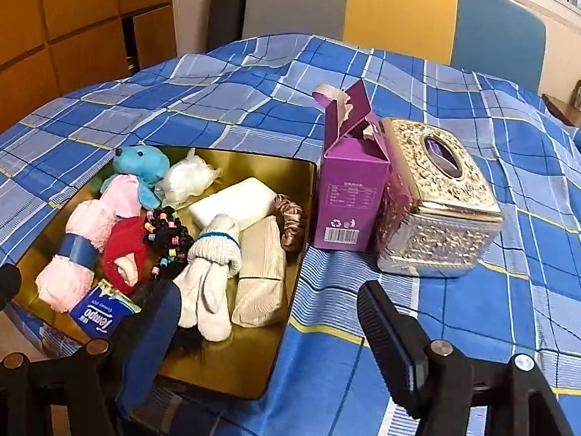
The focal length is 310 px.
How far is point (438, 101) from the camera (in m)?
0.697
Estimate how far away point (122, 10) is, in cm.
100.4
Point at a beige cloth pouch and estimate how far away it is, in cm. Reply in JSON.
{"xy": [263, 277], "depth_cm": 27.3}
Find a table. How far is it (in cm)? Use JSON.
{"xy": [529, 277], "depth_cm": 29.0}
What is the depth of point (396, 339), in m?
0.078
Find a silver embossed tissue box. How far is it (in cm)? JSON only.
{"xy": [437, 211], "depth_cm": 24.1}
